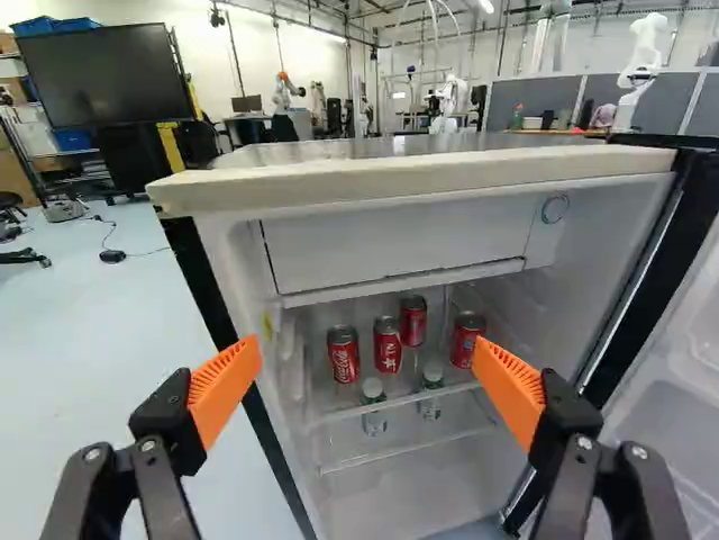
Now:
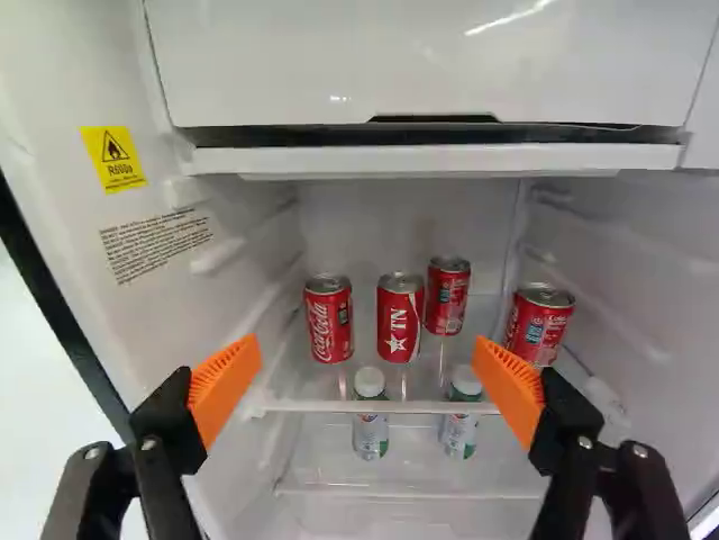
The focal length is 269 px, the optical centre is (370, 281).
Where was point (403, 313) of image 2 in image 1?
[393, 345]
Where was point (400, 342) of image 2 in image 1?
[392, 361]
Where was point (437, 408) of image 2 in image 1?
[417, 397]
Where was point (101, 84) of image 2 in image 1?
[260, 296]
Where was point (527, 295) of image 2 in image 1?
[462, 324]
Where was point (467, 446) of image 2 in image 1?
[436, 411]
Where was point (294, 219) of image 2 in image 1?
hidden
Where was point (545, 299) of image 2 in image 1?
[471, 324]
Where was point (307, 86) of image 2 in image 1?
[352, 269]
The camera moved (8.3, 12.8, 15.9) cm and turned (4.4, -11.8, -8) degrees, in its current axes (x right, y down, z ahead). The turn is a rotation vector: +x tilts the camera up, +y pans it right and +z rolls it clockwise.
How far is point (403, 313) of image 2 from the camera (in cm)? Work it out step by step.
In image 1: (393, 345)
Lens distortion: small
With the camera's turn undone = (393, 345) rotated by (-4.4, 11.8, 8) degrees = (440, 377)
Shift in y = 377 - 313 = 64 px
Pixels from centre = 377 - 281 = 96 px
Depth = (focal length * move down - pixels from centre * move ahead) / shift = (269 * 12.8 - 96 * 15.9) / 64 = (3443.2 - 1526.4) / 64 = 1916.8 / 64 = 29.9 cm
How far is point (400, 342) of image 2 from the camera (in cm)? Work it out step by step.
In image 1: (392, 361)
Lens distortion: small
With the camera's turn undone = (392, 361) rotated by (-4.4, 11.8, 8) degrees = (437, 394)
Shift in y = 394 - 342 = 52 px
Pixels from centre = 394 - 281 = 113 px
Depth = (focal length * move down - pixels from centre * move ahead) / shift = (269 * 12.8 - 113 * 15.9) / 52 = (3443.2 - 1796.7) / 52 = 1646.5 / 52 = 31.7 cm
